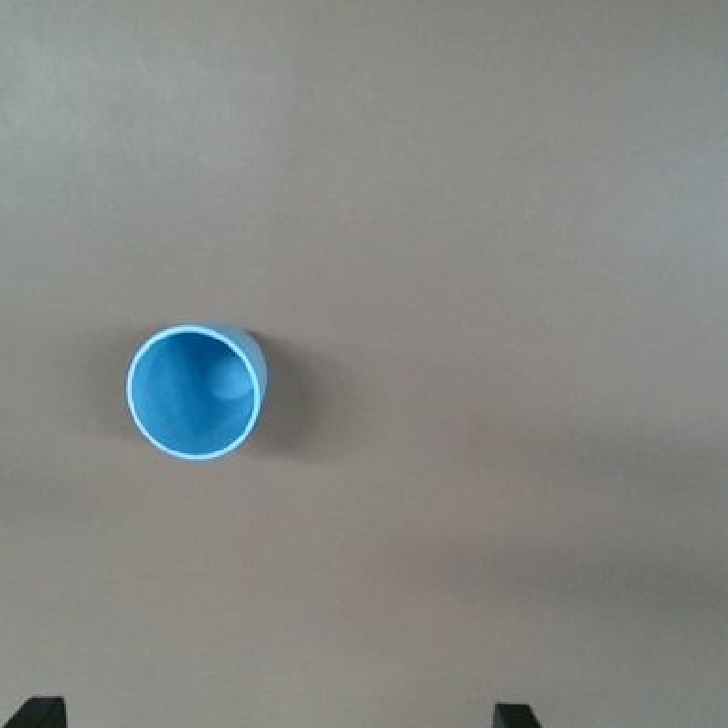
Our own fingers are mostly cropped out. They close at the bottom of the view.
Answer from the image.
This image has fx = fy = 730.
Question: need to line up on the cup near (x=198, y=375), how much each way
Answer: 8.3 centimeters left, then 7.3 centimeters up

Question: Find the depth of the cup near (x=198, y=375).
Answer: 52.2 centimeters

